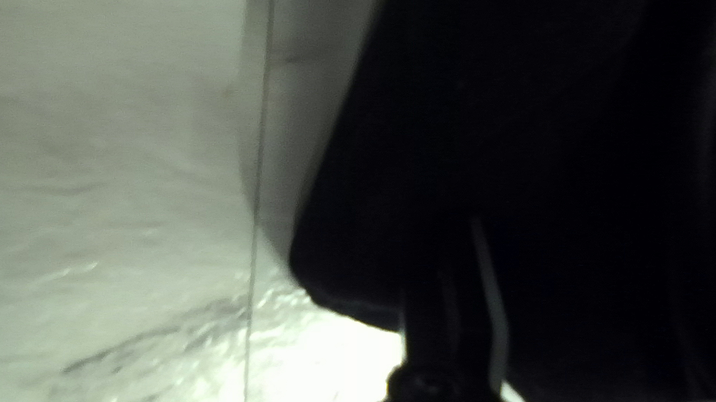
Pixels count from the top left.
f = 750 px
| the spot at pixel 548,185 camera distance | 16.9 cm. |
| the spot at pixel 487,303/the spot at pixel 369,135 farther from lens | The spot at pixel 369,135. |
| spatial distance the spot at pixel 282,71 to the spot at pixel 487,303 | 7.6 cm. |
